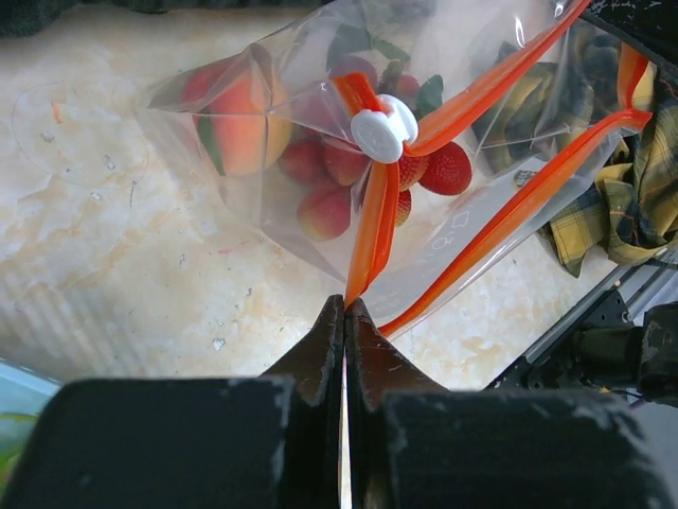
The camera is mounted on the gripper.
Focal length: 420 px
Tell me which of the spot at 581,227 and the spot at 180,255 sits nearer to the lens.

spot at 180,255

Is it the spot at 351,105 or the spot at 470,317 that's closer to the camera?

spot at 351,105

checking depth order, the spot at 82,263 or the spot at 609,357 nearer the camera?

spot at 82,263

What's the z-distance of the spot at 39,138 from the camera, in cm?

26.5

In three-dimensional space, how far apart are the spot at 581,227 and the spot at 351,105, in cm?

42.4

